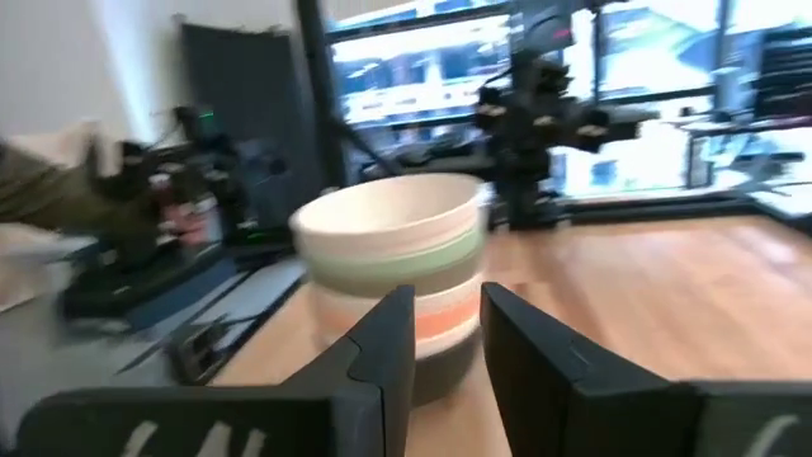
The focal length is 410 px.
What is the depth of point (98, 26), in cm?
240.4
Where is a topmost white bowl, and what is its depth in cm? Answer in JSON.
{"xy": [343, 234], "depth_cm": 26.7}
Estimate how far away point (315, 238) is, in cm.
28.0
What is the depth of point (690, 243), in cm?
61.0
